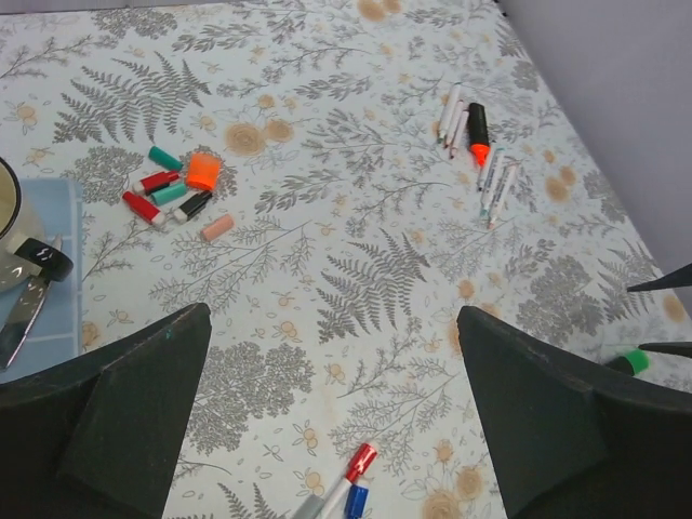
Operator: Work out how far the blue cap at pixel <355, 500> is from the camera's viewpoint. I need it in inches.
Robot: 14
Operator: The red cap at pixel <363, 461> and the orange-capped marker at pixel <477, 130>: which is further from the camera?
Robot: orange-capped marker
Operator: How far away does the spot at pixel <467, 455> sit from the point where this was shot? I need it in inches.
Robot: 16
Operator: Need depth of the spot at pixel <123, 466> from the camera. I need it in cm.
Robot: 9
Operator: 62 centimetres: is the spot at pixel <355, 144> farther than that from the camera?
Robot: no
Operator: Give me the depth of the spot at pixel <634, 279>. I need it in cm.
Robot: 58
